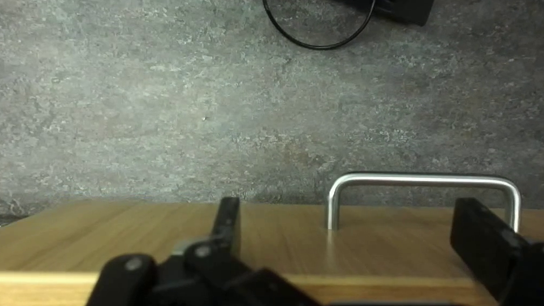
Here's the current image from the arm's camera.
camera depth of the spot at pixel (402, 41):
968 mm
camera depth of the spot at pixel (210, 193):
958 mm
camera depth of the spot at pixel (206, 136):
950 mm
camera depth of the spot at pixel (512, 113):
998 mm
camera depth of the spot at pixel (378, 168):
983 mm
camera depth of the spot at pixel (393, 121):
979 mm
